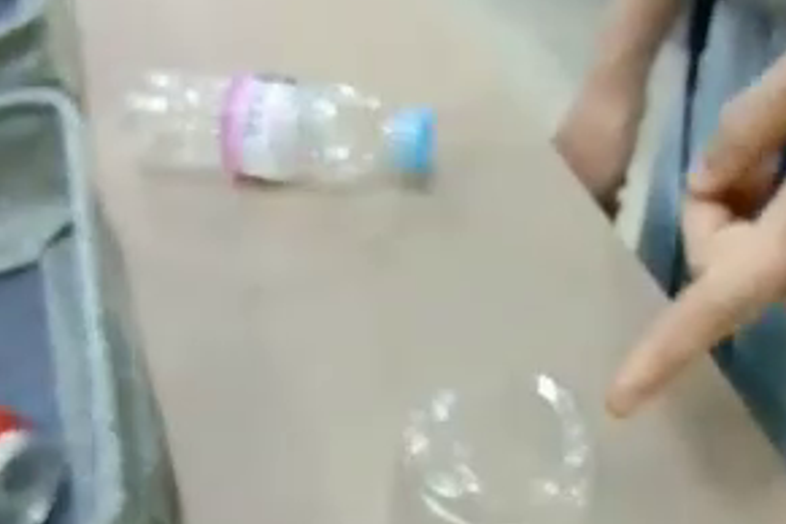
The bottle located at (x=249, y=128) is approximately 5.5 cm in width.
